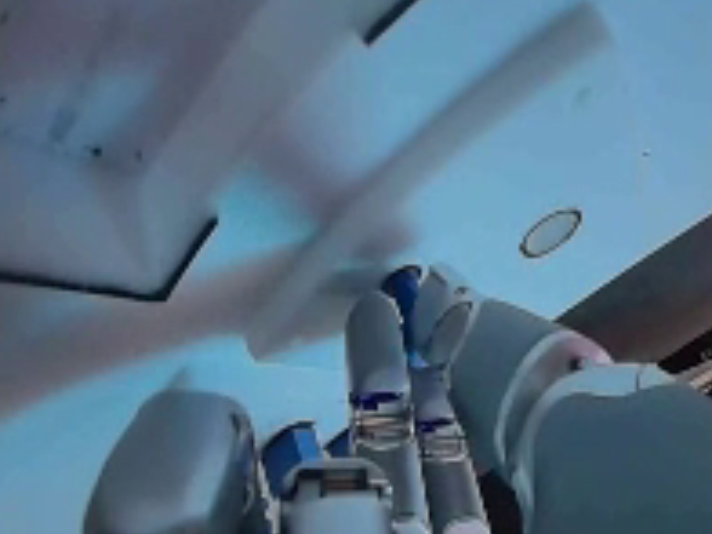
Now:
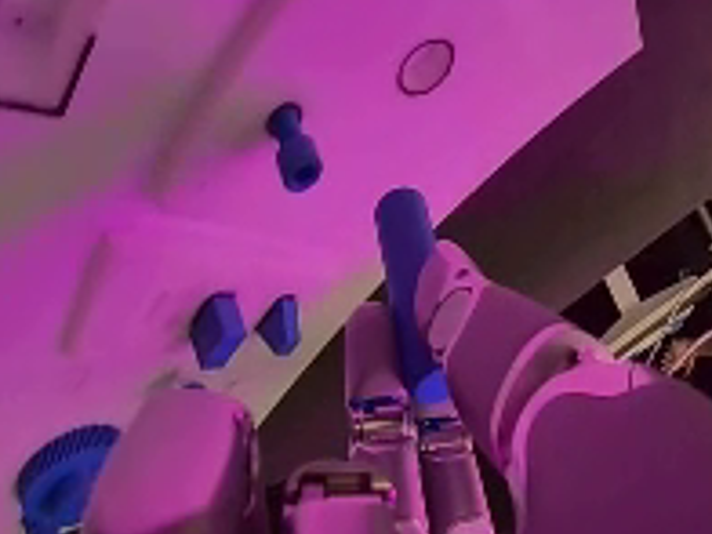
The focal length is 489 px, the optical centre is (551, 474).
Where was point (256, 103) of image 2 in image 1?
[375, 264]
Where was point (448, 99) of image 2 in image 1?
[560, 258]
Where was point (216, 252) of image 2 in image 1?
[300, 389]
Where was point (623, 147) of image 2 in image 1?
[691, 275]
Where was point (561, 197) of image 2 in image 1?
[626, 319]
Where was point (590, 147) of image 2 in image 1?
[663, 278]
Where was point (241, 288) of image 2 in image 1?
[321, 420]
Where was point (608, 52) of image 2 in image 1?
[705, 204]
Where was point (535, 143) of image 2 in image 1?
[619, 281]
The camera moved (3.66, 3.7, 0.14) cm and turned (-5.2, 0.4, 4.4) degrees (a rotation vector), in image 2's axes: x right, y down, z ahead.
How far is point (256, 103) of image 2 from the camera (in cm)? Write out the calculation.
In image 1: (375, 264)
Lens distortion: too large to triangulate
Depth: about 11.5 cm
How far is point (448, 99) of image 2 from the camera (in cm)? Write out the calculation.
In image 1: (560, 258)
Lens distortion: too large to triangulate
Depth: about 17.2 cm
